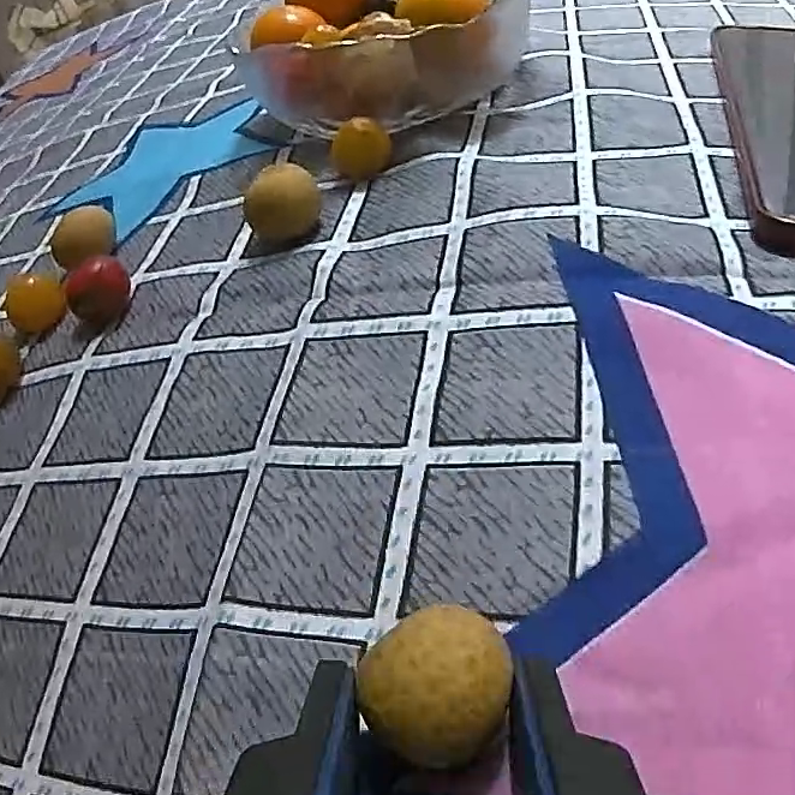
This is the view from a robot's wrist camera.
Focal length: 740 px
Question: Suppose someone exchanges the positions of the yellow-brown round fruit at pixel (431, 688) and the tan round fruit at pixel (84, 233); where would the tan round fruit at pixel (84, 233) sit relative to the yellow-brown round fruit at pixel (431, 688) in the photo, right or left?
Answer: right

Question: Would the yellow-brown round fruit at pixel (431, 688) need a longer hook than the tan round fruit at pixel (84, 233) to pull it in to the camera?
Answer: no

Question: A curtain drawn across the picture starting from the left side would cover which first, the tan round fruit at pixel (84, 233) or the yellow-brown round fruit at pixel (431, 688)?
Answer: the tan round fruit

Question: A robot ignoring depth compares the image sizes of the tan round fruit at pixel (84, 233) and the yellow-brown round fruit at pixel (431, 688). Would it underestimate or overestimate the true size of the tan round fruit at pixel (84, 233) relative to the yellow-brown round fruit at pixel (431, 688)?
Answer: underestimate

